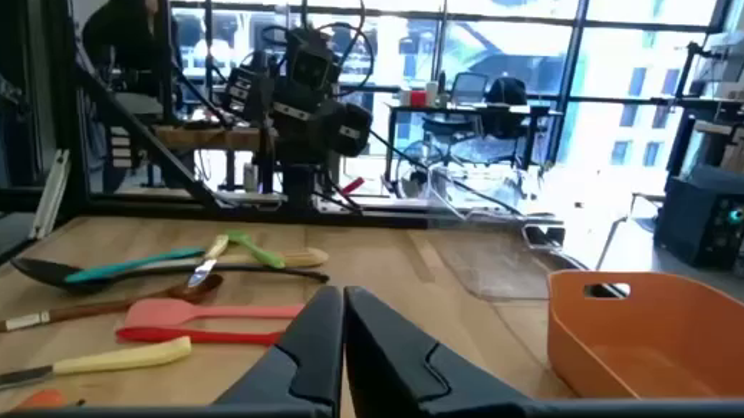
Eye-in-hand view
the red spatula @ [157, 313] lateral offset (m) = 0.160 left
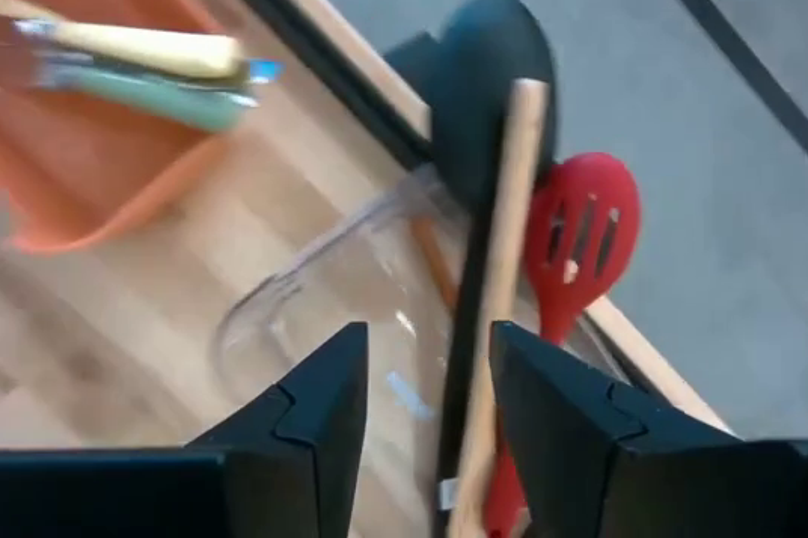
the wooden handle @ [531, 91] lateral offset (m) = 0.047 right
